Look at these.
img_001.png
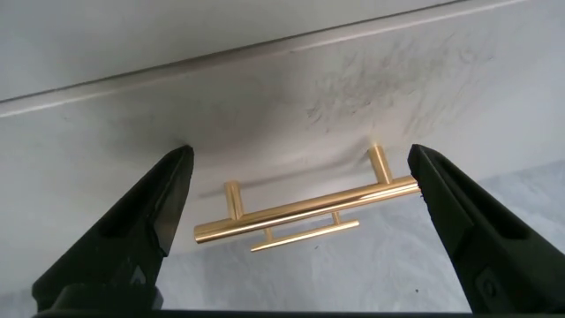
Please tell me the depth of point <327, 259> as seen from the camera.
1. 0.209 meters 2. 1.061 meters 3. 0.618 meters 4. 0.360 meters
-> 3
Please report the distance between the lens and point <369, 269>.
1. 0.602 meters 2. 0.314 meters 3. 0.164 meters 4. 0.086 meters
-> 1
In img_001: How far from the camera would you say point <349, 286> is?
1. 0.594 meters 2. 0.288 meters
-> 1
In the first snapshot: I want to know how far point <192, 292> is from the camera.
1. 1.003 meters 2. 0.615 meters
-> 2
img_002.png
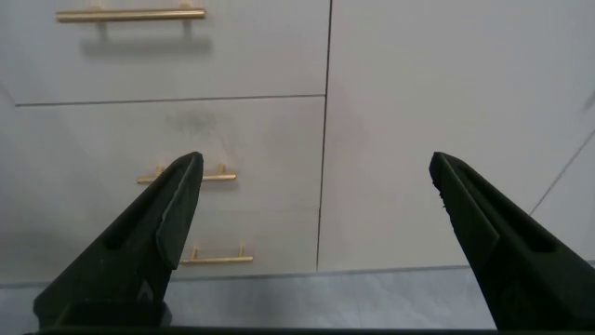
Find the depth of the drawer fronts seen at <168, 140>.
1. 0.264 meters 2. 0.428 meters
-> 2
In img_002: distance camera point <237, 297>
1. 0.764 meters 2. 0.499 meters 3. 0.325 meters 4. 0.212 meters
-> 1
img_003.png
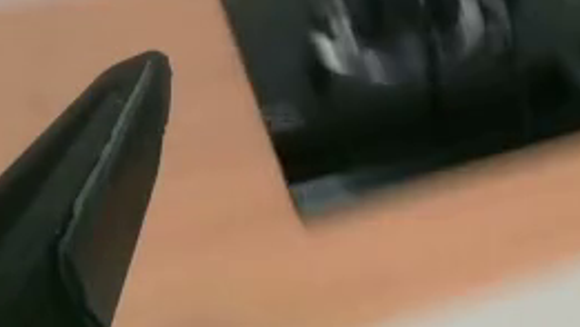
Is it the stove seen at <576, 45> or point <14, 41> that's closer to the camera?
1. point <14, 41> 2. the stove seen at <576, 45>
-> 2
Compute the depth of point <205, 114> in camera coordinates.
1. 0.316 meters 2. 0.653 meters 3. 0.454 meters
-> 2
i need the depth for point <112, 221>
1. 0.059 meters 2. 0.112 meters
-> 2
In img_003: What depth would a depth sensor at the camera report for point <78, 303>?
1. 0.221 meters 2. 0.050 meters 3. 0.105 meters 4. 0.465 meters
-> 3
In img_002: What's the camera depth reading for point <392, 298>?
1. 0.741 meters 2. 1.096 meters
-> 1
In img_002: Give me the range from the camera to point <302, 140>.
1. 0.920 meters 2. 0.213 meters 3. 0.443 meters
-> 3
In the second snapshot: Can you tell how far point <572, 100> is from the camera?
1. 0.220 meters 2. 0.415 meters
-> 2
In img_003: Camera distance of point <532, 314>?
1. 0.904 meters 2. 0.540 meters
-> 2
